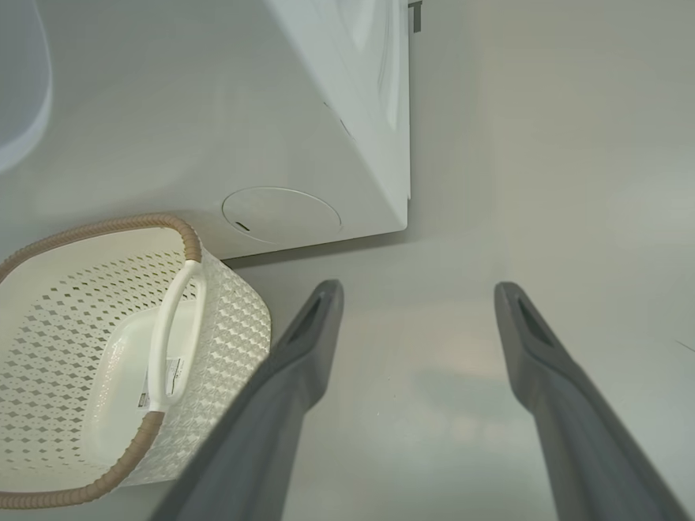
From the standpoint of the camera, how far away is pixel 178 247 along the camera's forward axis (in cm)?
41.3

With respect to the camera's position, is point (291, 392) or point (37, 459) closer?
point (291, 392)

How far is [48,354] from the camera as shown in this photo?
0.491 meters

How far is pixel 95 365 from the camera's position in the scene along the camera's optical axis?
1.743ft

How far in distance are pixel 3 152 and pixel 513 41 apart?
0.605 meters

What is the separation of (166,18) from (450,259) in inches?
12.22

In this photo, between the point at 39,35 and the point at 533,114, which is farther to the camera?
the point at 533,114

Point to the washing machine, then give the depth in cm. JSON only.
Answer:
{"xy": [309, 91], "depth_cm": 27.2}

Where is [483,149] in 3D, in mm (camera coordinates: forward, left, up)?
(476, -168, 139)

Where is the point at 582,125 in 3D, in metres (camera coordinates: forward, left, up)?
(0.434, -0.276, 0.161)

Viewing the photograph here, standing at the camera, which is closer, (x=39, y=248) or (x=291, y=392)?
(x=291, y=392)

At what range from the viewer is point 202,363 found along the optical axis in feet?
1.061

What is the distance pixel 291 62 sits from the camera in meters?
0.254

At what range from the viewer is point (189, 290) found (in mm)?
502

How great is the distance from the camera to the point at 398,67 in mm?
517

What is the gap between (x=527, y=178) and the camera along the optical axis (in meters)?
0.429

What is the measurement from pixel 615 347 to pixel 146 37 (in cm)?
41.3

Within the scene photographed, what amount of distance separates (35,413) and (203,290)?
30.5cm
